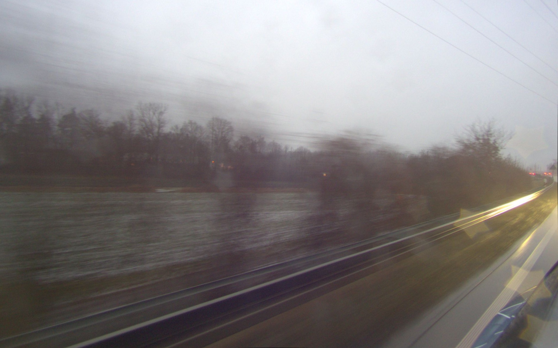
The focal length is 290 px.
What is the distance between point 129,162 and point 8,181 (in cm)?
134

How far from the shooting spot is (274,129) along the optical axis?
263 inches

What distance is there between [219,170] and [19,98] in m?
2.95

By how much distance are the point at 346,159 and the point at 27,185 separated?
22.9 ft

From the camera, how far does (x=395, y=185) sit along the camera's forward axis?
33.4 ft

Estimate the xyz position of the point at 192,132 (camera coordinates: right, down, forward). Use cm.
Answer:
(-163, -73, 565)

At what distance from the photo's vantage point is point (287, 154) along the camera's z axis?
733 centimetres

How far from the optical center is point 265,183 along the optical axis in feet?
20.0

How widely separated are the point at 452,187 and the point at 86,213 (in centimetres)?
1432

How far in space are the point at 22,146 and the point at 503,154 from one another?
113 feet

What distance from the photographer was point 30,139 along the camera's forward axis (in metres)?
3.96

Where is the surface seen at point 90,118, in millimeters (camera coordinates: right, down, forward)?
(-2866, -778, 4473)

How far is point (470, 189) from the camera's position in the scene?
51.9 ft

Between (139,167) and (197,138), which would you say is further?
(197,138)

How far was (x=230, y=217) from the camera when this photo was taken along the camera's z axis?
29.6 m

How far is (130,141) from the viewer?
160 inches

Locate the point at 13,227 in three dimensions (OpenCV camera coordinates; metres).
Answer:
(-3.17, 0.67, 3.50)

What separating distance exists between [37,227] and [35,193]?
1.41ft

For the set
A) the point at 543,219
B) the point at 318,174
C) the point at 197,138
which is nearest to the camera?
the point at 197,138

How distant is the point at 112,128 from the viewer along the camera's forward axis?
4.05 metres

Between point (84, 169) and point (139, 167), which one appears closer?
point (84, 169)

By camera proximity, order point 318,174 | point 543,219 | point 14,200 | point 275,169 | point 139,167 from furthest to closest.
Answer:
1. point 543,219
2. point 318,174
3. point 275,169
4. point 139,167
5. point 14,200

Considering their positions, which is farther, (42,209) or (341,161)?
(341,161)
